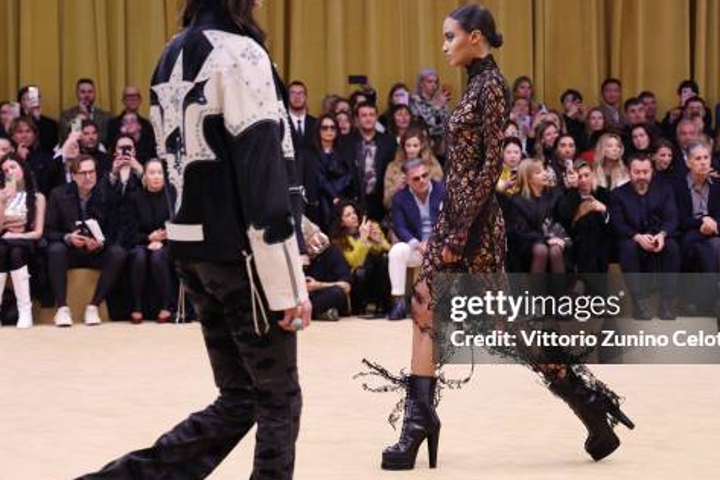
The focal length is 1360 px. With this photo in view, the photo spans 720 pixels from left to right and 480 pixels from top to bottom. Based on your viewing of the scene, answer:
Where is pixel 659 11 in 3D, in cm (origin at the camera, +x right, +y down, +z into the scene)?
(314, -239, 1424)

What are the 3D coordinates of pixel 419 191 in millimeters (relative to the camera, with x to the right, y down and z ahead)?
(450, -369, 10319)

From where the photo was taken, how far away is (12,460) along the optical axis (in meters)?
5.33

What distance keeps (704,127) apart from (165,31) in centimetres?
535

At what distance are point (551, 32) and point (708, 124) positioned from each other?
6.92 ft

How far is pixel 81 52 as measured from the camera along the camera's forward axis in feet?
43.7

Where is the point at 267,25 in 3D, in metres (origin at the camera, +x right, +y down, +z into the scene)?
(-0.94, -2.17, 13.73)

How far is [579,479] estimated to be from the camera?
4969mm

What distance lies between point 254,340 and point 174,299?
6687mm

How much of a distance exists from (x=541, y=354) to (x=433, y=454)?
0.56 metres

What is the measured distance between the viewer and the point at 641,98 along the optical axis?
1327 centimetres

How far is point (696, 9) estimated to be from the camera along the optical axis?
14.4 m

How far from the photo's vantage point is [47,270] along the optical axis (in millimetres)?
10198

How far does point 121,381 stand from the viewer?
729cm

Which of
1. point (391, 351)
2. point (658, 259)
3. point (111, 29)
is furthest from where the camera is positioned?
point (111, 29)

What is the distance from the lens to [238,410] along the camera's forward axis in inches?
149

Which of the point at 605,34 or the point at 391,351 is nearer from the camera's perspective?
the point at 391,351

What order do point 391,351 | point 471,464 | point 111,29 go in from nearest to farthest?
point 471,464 < point 391,351 < point 111,29

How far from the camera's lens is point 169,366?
25.8 feet

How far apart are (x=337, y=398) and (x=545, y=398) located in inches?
40.2

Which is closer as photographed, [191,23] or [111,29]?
[191,23]

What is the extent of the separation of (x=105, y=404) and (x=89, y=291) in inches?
155

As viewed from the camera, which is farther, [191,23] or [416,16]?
[416,16]
